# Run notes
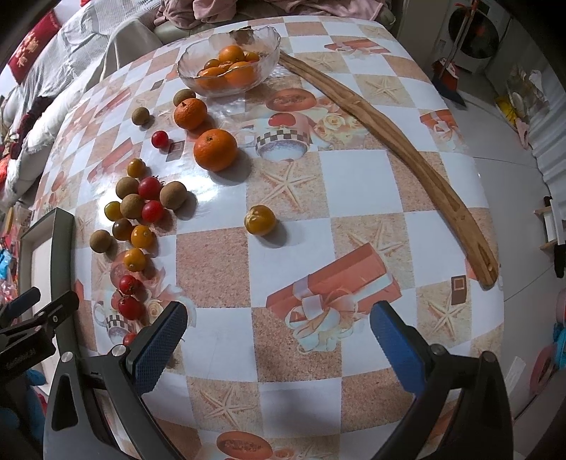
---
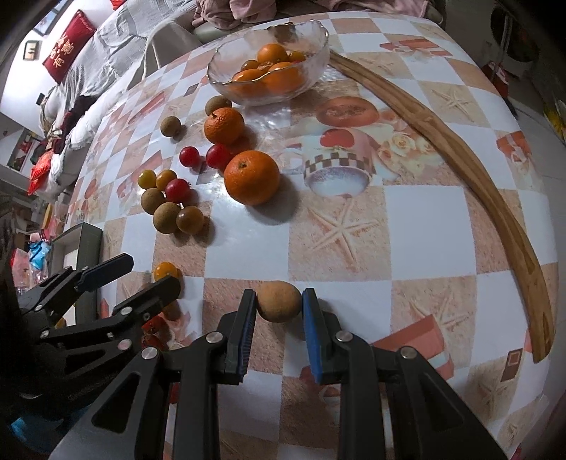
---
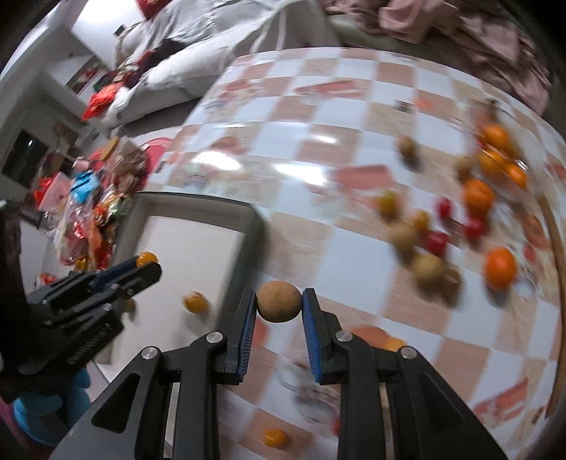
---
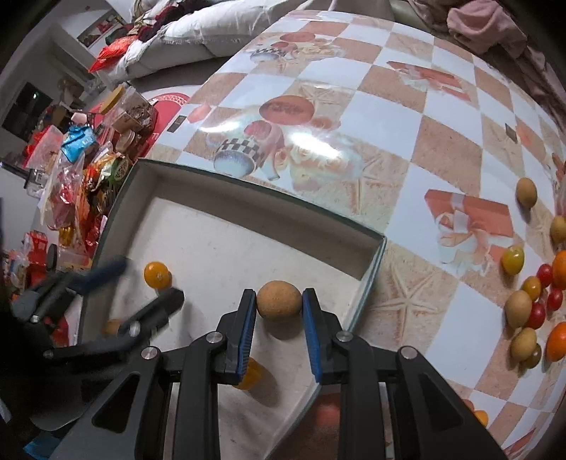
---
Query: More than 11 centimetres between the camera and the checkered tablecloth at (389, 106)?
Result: Yes
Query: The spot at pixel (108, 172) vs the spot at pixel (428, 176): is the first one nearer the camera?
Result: No
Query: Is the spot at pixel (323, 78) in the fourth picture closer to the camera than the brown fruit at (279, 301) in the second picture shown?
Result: No
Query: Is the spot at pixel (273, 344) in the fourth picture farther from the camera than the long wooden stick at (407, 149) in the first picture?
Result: No
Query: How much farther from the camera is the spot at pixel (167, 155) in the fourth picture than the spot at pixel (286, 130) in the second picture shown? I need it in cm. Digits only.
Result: 3.2
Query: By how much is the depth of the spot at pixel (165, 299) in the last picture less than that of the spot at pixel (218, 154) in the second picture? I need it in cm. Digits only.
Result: 4.4
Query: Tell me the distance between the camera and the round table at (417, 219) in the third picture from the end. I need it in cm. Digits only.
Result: 12.0
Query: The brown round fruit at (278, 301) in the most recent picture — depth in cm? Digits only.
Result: 11.1
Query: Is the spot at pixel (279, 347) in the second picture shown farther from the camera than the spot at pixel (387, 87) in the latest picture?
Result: No
